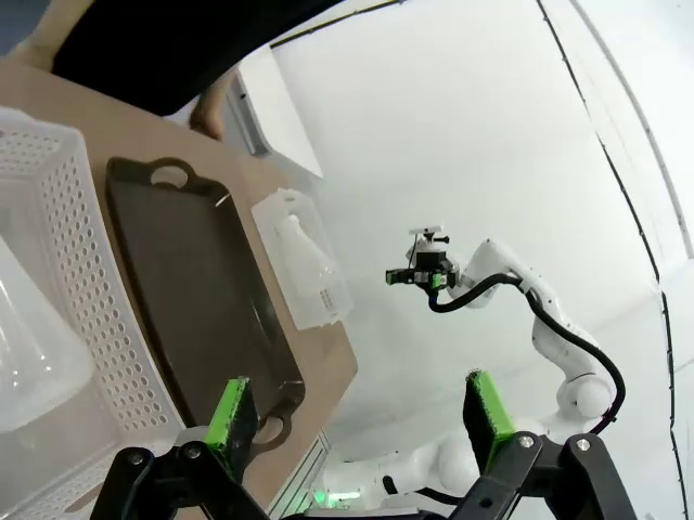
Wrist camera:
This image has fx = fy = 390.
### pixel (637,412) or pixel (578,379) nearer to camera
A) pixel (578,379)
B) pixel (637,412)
A

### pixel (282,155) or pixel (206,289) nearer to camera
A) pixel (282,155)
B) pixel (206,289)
B

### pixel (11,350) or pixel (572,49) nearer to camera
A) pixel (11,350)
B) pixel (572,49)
A

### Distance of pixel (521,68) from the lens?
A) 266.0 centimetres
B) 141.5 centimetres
B

